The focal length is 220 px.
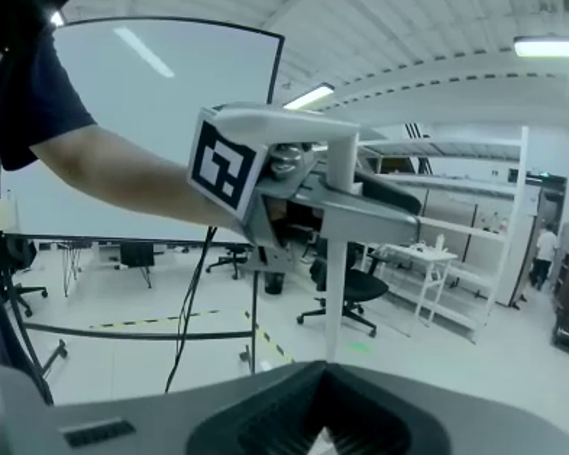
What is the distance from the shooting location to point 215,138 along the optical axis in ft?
0.521

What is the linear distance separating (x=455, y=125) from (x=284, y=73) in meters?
3.596

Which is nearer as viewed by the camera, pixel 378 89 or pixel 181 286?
pixel 181 286

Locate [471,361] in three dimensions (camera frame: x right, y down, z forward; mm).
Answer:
(1469, 1070, 1164)

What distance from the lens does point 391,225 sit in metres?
0.152

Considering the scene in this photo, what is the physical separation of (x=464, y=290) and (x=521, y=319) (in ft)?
3.210

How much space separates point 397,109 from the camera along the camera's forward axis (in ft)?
9.336

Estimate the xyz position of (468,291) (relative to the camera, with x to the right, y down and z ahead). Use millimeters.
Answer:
(2797, 956, 2536)

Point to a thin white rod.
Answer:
[333, 303]

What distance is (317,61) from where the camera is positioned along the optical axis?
2597 millimetres

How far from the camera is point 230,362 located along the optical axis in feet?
4.112

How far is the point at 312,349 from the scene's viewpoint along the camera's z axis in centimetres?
142.5

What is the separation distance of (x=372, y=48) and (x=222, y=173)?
2975 millimetres

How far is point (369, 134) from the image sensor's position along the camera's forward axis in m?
3.489

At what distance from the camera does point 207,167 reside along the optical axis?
0.172 metres

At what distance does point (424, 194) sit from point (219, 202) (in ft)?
13.353

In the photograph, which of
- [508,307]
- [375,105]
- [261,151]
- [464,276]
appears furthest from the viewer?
[375,105]

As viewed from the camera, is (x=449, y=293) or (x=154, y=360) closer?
(x=154, y=360)
